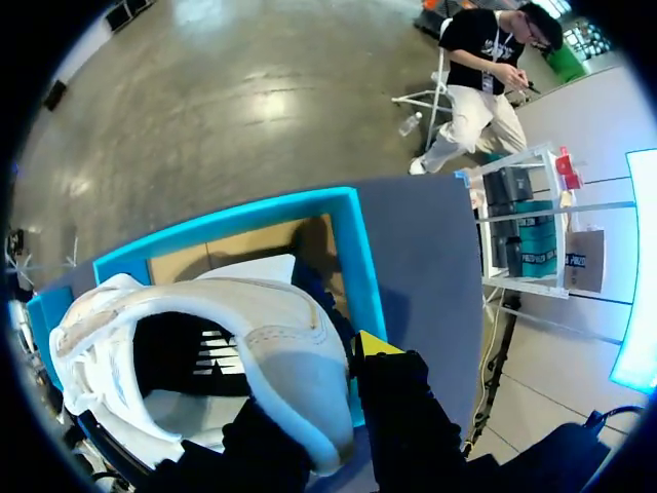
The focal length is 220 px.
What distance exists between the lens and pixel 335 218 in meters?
0.312

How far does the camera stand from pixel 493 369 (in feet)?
4.730

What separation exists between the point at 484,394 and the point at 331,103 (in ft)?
9.085

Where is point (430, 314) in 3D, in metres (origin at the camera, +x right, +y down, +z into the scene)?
(0.178, 0.126, 0.401)

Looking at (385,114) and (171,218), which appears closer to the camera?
(171,218)

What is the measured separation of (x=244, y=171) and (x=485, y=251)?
1.588 m

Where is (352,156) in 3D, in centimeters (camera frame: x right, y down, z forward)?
(5.7, -55.8, 117.3)

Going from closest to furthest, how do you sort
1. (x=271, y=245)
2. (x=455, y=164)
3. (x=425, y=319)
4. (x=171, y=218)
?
(x=271, y=245)
(x=425, y=319)
(x=171, y=218)
(x=455, y=164)

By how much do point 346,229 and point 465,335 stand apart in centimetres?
39.6

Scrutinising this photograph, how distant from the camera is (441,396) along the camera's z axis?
1.374ft

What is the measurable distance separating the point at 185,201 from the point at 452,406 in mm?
1495

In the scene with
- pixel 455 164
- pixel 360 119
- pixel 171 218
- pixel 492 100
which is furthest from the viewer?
pixel 455 164

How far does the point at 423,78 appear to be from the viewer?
128.0cm

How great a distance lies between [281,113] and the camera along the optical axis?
42.28 inches

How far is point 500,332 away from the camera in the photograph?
144.6 centimetres

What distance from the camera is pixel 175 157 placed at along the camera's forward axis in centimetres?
93.1

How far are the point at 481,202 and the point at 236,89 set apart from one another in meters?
1.747

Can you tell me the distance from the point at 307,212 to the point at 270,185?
3.003 feet

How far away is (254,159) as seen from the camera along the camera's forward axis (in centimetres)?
105.2

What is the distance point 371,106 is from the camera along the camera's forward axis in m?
1.190

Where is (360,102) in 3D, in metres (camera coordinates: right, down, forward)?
(0.118, -0.992, 1.175)

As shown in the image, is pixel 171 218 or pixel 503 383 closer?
pixel 171 218

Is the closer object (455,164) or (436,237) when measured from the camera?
(436,237)
